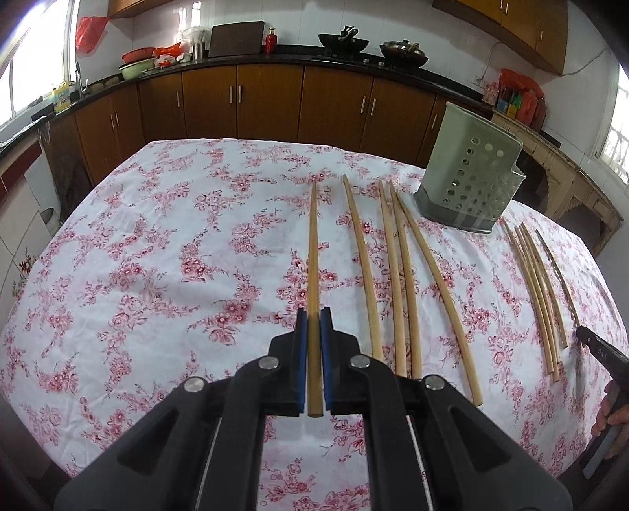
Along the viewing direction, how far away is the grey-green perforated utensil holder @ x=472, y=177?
Roughly 225mm from the viewpoint.
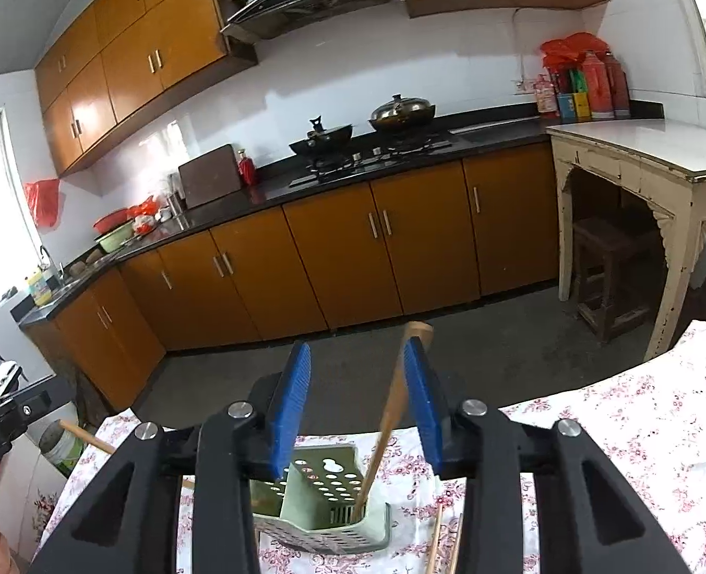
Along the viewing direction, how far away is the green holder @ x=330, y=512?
Roughly 289mm from the viewpoint.
